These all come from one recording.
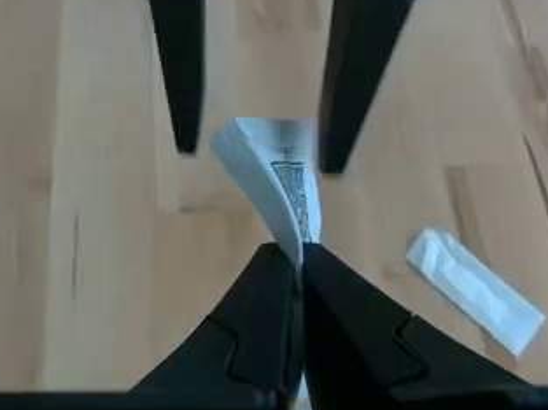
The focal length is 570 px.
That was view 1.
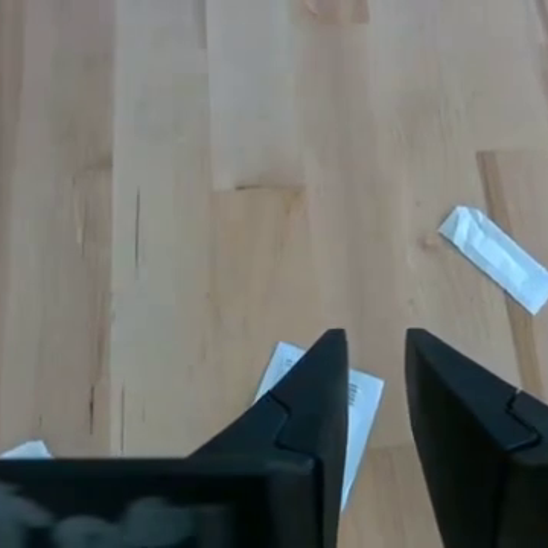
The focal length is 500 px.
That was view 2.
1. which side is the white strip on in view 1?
right
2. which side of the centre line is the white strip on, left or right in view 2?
right
